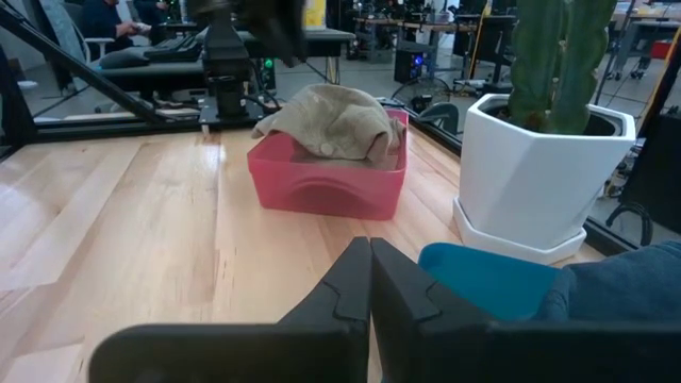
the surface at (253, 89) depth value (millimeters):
790
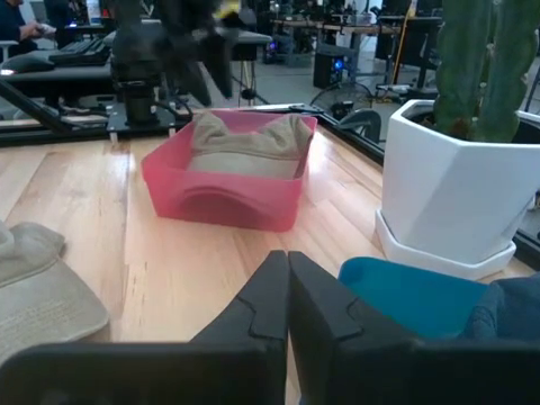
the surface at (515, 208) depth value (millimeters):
307
